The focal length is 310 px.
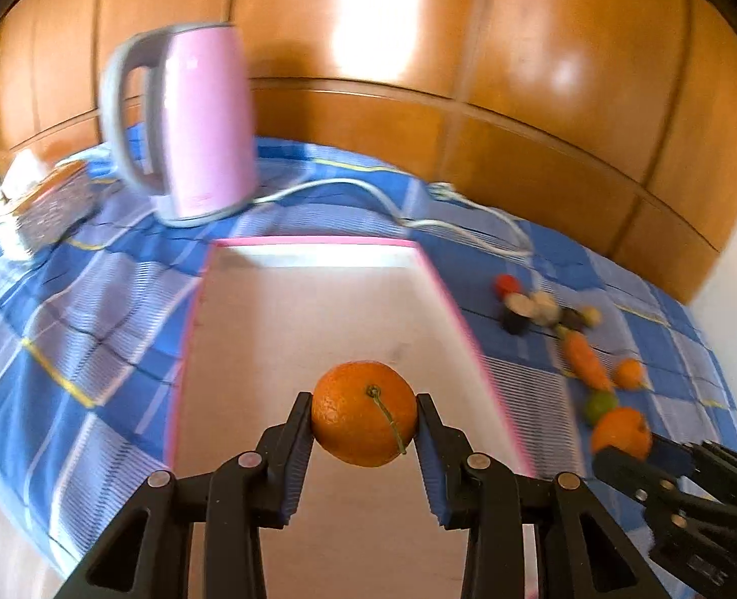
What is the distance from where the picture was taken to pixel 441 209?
422 millimetres

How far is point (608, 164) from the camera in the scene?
1.233 ft

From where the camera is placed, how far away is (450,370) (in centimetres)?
21.9

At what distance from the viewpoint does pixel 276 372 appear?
0.632 ft

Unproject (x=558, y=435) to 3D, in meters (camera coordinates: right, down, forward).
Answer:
(0.148, 0.102, 0.190)

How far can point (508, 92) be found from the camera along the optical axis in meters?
0.352

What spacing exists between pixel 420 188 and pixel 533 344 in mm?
276

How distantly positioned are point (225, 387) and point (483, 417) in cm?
16.7

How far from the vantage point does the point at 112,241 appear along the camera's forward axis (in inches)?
11.03

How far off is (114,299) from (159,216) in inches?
5.42

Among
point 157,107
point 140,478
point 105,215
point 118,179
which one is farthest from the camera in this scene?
point 118,179

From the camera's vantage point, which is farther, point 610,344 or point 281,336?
point 610,344

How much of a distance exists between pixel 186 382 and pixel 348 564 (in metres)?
0.133

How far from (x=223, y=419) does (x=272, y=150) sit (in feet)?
1.394

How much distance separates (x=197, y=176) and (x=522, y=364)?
0.372 metres

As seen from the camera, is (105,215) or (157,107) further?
(105,215)

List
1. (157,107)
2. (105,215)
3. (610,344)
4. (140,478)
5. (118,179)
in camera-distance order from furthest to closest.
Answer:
(118,179) > (105,215) > (610,344) > (157,107) > (140,478)

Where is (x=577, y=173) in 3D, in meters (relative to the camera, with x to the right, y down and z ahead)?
(0.351, -0.218, 0.405)

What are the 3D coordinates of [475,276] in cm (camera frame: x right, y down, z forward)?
(11.3, -2.5, 31.5)

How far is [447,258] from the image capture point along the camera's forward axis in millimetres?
322

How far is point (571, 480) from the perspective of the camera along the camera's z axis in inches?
2.37

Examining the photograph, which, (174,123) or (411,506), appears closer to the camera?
(411,506)

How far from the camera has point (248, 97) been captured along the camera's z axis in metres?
0.284
